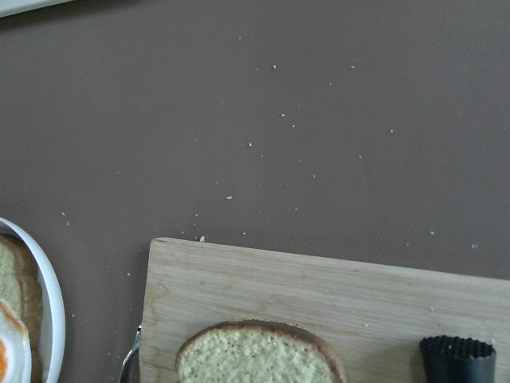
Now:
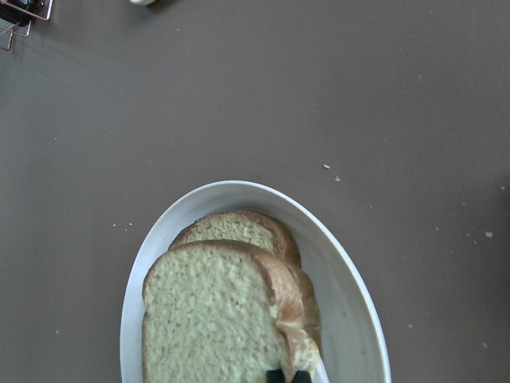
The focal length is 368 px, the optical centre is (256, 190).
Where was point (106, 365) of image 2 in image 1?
out of view
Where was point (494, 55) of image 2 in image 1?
[151, 174]
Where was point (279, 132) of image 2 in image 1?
[39, 179]
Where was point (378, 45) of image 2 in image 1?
[103, 142]
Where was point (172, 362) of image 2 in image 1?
out of view
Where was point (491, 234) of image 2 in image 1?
[130, 274]
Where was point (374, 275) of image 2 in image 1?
[75, 288]
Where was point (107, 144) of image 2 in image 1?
out of view
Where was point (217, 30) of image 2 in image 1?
[10, 79]
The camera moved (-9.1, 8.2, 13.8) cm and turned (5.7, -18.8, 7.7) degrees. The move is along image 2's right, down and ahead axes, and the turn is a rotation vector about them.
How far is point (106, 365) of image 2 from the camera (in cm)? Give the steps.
Match in image 1: out of view, so can't triangulate
Depth by eye: about 33.4 cm
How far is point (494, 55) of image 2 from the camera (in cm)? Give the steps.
Match in image 1: (151, 174)
Lens distortion: small
With the camera's turn undone = (151, 174) rotated by (-5.7, 18.8, -7.7) degrees = (275, 217)
Parallax in x = 275 - 494 = -219 px
Pixels from centre = 275 - 256 = 19 px
Depth = (focal length * move right - pixels from centre * move ahead) / parallax = (368 * (-9.1) - 19 * 13.8) / (-219) = (-3348.8 - 262.2) / (-219) = -3611 / (-219) = 16.5 cm
